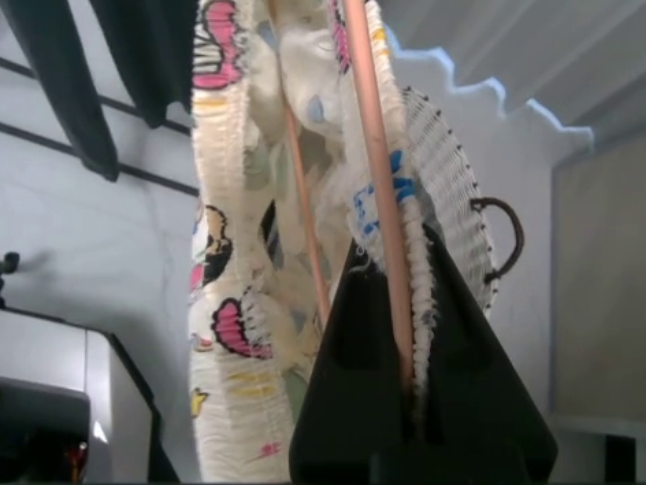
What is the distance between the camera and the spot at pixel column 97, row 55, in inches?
42.3 inches
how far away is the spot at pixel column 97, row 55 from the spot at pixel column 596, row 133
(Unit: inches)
60.0 inches
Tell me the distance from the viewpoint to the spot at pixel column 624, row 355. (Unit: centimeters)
102.9 centimeters
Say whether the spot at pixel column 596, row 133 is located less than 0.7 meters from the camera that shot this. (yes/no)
no
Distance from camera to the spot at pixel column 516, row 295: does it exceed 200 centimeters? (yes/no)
no
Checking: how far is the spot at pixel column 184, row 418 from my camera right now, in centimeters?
92.7 centimeters
